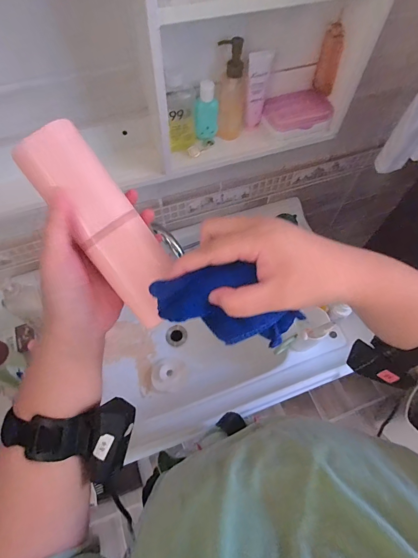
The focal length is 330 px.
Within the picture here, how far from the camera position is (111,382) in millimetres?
824

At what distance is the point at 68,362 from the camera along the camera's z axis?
0.961ft

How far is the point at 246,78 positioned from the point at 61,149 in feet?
1.27

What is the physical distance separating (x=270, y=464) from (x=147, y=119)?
0.54m

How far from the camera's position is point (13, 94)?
1.587 ft

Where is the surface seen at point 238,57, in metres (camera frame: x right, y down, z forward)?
(0.046, -0.343, 0.508)

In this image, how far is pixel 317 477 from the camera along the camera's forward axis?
0.27m

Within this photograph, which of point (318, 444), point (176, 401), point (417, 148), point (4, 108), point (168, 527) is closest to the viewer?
point (168, 527)

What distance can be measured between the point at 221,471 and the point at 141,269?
0.20 metres

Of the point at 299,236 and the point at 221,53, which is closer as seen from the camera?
the point at 299,236

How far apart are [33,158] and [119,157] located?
12.33 inches

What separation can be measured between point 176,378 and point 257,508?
606mm

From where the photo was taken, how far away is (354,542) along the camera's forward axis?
22.6 cm

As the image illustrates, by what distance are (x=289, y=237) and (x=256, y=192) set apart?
0.63m

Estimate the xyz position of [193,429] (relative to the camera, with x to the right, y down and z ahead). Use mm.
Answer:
(-34, 323, 702)

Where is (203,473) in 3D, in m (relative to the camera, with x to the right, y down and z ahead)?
(-0.005, 0.181, 0.303)

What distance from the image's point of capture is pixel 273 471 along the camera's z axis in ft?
0.95

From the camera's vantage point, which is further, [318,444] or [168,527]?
[318,444]

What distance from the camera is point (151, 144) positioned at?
58.2 cm

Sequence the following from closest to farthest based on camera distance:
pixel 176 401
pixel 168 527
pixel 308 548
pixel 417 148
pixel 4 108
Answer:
pixel 308 548 < pixel 168 527 < pixel 4 108 < pixel 417 148 < pixel 176 401

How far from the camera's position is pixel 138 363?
890 mm

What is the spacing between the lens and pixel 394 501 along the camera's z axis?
0.24m
